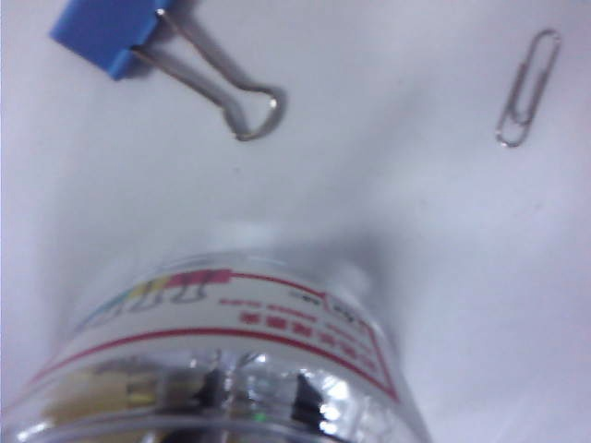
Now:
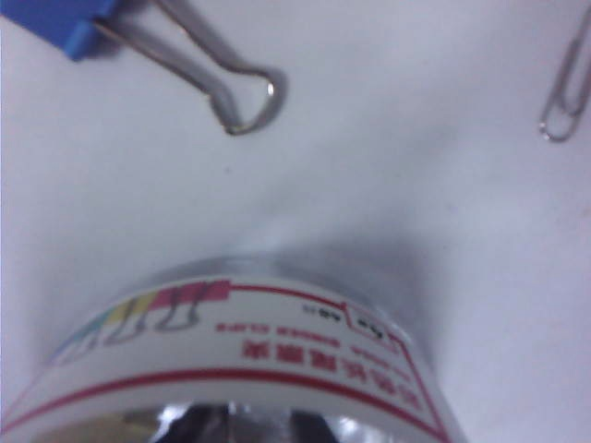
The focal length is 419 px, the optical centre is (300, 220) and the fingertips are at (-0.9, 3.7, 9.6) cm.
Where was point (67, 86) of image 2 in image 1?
[108, 101]
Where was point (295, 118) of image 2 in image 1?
[293, 128]
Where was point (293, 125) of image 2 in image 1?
[291, 133]
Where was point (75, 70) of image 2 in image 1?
[115, 88]
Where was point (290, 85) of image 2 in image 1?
[290, 100]
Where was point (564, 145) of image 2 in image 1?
[517, 149]
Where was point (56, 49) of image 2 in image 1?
[102, 71]
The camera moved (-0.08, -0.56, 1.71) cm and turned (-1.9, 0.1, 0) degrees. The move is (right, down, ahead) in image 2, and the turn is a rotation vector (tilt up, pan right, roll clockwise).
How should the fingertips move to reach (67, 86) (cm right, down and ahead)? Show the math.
Match in image 1: (108, 101)
Lens distortion: small
Without the rotation = (108, 101) rotated by (1.9, -0.1, 0) degrees = (105, 86)
Parallax in x = 105 - 67 = 38 px
Pixels from centre = 105 - 300 = -195 px
Depth = (focal length * move right - pixels from centre * move ahead) / parallax = (419 * (-0.08) - (-195) * 1.71) / 38 = (-33.52 - (-333.45)) / 38 = 299.93 / 38 = 7.9 cm
Right of the camera = (x - centre x) * depth / focal length = (67 - 300) * 7.9 / 419 = -4.4 cm
Down from the camera = (y - centre y) * depth / focal length = (86 - 220) * 7.9 / 419 = -2.5 cm
Offset = (right, down, depth) - fingertips = (-4.4, -2.5, 7.9) - (-0.9, 3.7, 9.6) = (-3.5, -6.2, -1.7) cm
Is that point where the fingertips would close? no
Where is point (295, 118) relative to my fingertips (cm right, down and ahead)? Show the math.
Match in image 1: (293, 128)
Lens distortion: small
Without the rotation = (293, 128) rotated by (1.9, -0.1, 0) degrees = (292, 113)
Parallax in y = 113 - 118 = -5 px, too small to triangulate
Depth by eye: about 8.5 cm
Right of the camera = (x - centre x) * depth / focal length = (295 - 300) * 8.5 / 419 = -0.1 cm
Down from the camera = (y - centre y) * depth / focal length = (118 - 220) * 8.5 / 419 = -2.1 cm
Offset = (right, down, depth) - fingertips = (-0.1, -2.1, 8.5) - (-0.9, 3.7, 9.6) = (0.8, -5.8, -1.1) cm
Is that point where the fingertips would close? no
